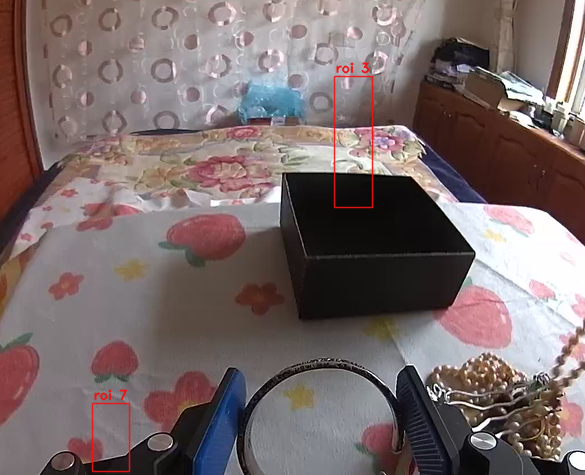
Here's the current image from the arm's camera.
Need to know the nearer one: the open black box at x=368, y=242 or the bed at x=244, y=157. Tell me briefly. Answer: The open black box, I think.
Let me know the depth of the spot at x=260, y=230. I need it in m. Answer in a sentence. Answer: It's roughly 0.33 metres from the lens.
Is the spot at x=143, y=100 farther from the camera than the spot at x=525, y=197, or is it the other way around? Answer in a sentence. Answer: The spot at x=143, y=100, it's more distant.
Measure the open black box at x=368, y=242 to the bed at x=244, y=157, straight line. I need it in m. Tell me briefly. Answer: 0.96 metres
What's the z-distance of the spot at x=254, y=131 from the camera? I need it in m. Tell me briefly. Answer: Estimated at 1.39 metres.
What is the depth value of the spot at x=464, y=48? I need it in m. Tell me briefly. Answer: Looks like 1.76 metres.
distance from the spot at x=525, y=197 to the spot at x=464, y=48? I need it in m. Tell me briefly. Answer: Around 1.09 metres, point to point.
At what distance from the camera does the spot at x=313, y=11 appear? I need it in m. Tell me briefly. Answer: About 1.74 metres.
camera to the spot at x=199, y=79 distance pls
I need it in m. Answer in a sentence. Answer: Its depth is about 1.85 metres.
